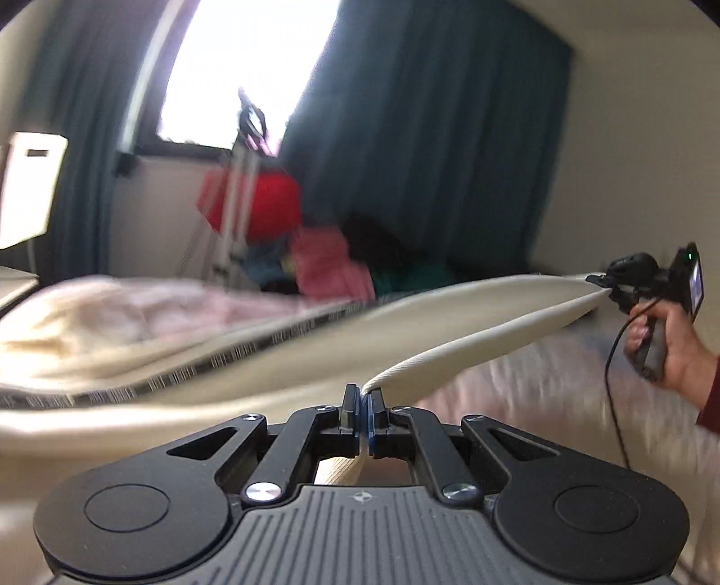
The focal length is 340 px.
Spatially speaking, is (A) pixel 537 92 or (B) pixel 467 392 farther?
(A) pixel 537 92

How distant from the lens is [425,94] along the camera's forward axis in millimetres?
1418

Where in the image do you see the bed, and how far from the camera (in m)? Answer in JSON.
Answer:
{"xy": [517, 396], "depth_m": 0.454}

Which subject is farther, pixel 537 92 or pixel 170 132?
pixel 537 92

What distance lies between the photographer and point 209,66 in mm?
1186

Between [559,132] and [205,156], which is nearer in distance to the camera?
[205,156]

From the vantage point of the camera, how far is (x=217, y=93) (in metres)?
1.257

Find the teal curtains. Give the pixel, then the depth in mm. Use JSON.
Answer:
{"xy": [405, 134], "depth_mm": 1486}

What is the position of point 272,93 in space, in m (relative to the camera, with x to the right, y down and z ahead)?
(-0.428, -1.054, 1.325)

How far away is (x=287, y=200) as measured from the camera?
1168 millimetres

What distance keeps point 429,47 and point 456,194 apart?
2.732 ft

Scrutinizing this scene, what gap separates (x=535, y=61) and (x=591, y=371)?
6.671 feet

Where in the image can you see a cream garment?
(405, 333)

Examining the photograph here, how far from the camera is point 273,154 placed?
131.9 cm

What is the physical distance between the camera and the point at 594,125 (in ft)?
4.822

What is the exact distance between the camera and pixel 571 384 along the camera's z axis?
21.89 inches

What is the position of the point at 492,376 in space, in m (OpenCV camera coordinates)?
(0.202, 0.096, 0.496)

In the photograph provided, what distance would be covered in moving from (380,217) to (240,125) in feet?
2.965

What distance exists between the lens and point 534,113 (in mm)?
1648

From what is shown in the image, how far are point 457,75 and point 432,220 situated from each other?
0.830 m
